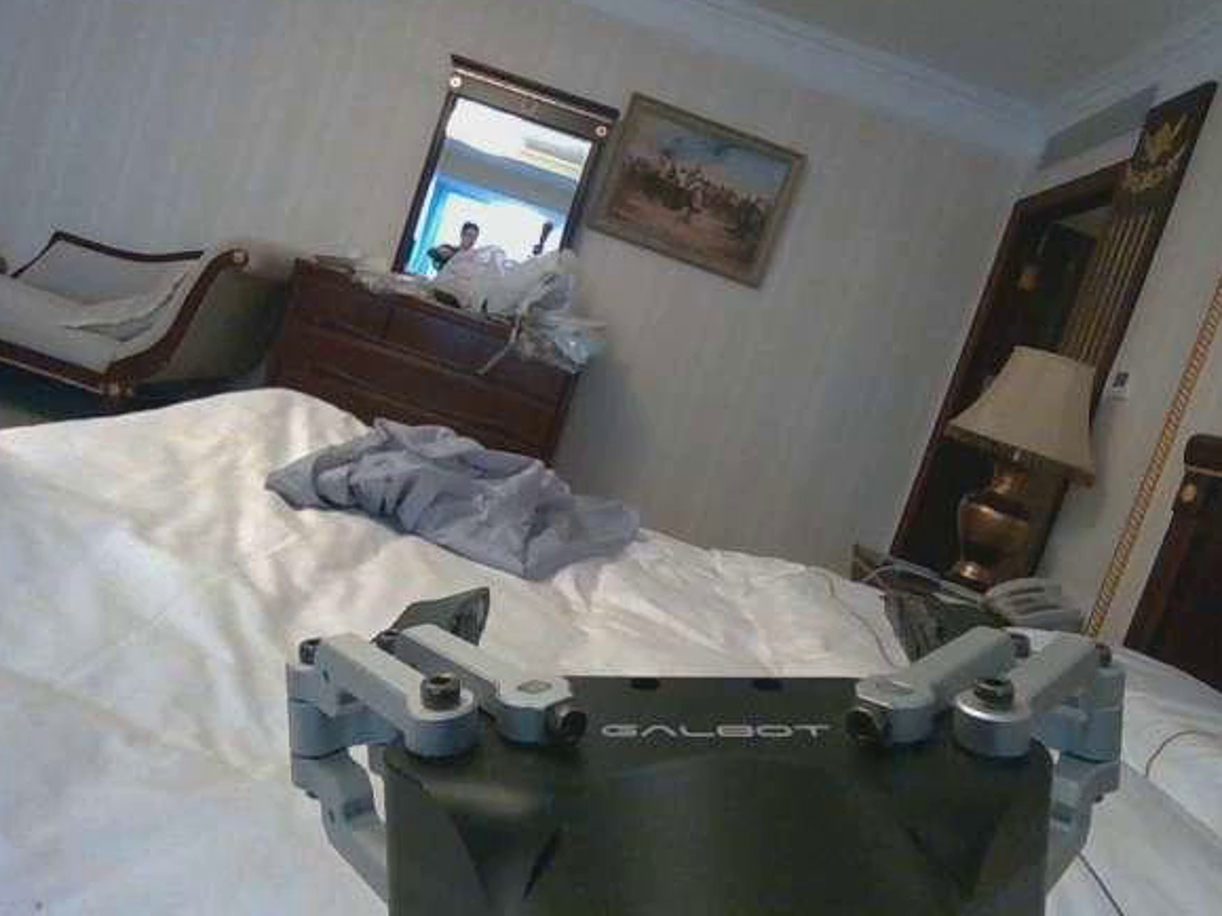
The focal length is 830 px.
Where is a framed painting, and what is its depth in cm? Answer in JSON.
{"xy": [695, 188], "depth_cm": 365.0}
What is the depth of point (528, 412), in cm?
321.2
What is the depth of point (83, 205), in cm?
359.4
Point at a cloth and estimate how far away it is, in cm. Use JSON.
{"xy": [499, 509], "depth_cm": 124.5}
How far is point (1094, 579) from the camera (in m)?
2.287
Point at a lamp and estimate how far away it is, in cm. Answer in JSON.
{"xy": [1028, 418], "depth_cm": 232.5}
